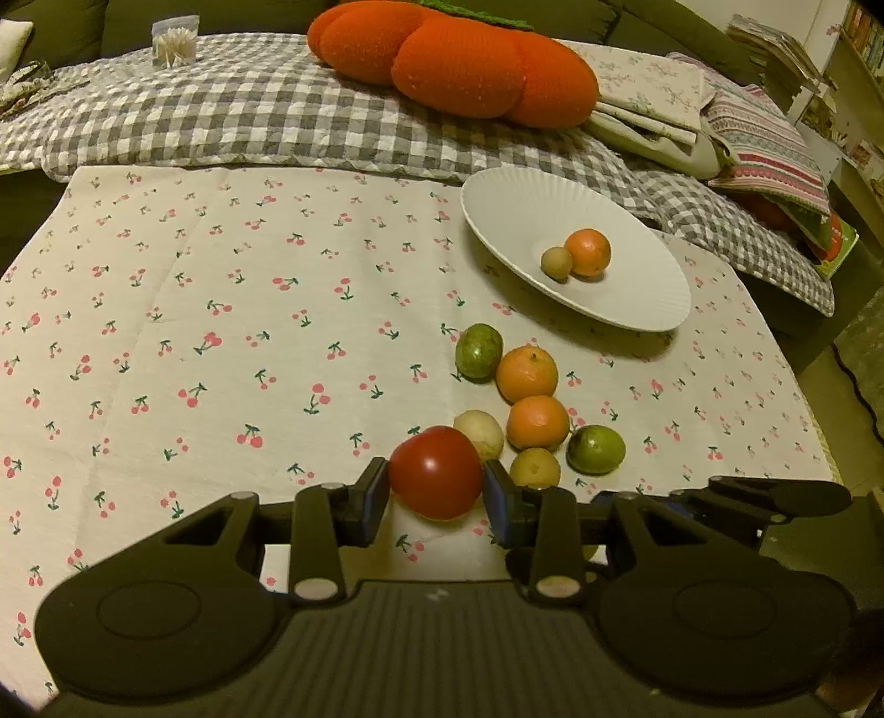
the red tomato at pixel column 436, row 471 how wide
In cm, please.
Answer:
3.4
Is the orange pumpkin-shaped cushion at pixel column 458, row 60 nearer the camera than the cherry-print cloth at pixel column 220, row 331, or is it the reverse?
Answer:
cherry-print cloth
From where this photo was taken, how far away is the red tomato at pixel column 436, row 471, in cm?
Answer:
14.1
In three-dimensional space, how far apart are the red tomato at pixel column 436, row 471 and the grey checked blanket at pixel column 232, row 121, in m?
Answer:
0.371
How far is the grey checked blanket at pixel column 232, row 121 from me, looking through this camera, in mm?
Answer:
303
